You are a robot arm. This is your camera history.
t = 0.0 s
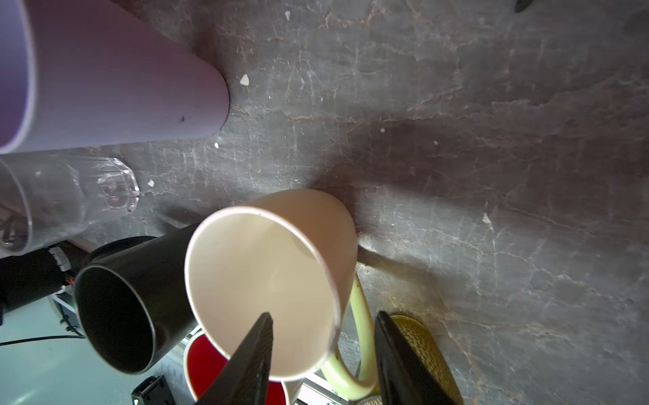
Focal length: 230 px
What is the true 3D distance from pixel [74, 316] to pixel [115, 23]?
44.4 cm

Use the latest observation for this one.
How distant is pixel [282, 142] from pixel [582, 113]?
20.1 cm

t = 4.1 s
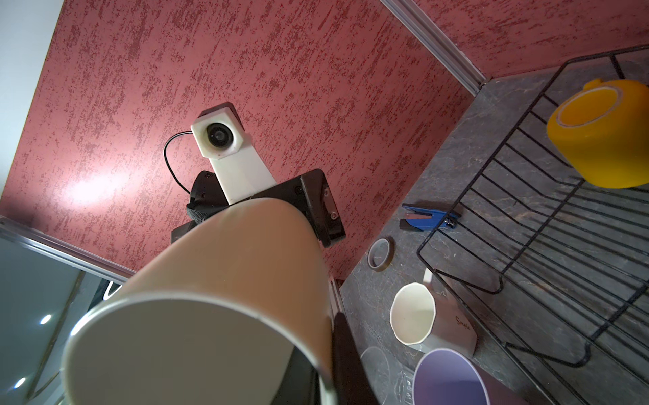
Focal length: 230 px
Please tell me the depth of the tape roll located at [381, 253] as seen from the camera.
64.3 cm

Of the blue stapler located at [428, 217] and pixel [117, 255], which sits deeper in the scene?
pixel [117, 255]

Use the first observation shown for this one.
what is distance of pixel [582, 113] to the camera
13.7 cm

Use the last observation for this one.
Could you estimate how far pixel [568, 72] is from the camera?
42.9 cm

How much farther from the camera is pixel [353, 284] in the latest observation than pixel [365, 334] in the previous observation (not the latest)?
54.5 cm

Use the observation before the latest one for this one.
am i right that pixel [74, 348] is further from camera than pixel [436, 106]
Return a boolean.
true

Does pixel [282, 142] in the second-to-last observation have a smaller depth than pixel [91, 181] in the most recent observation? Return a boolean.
true

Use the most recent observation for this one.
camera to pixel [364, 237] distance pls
78.4 cm

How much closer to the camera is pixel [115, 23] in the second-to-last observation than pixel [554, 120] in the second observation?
16.5 cm

